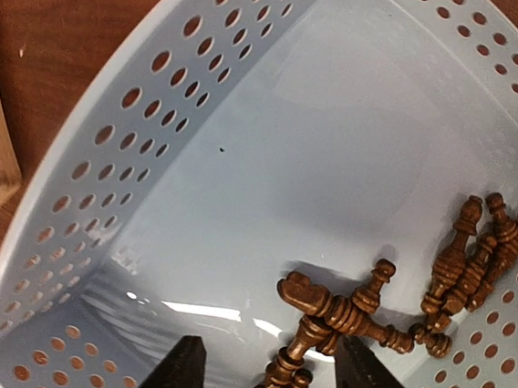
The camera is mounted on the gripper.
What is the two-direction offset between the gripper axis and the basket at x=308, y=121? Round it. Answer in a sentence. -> Correction is 2 centimeters to the right and 6 centimeters up.
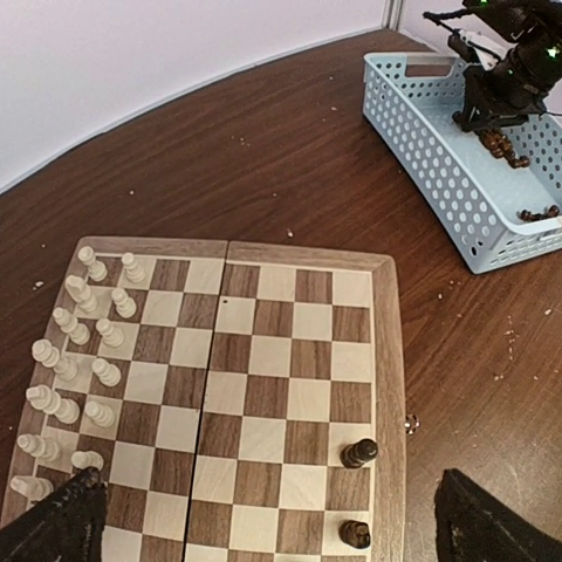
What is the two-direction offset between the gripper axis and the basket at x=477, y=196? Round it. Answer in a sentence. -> Correction is 18 centimeters to the right and 4 centimeters up.
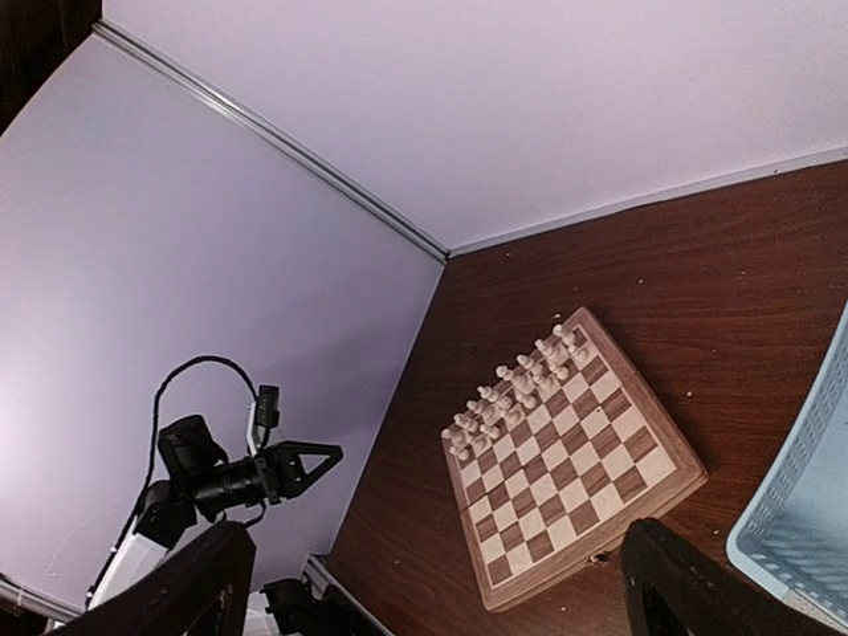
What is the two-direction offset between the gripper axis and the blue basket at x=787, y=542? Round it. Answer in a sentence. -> Correction is 30 centimeters to the right and 20 centimeters down.
